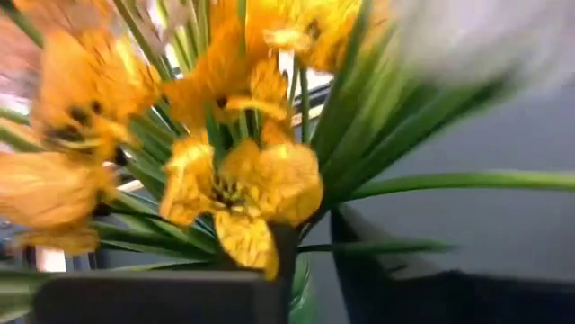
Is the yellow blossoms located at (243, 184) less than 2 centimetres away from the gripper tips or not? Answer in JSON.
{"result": false}
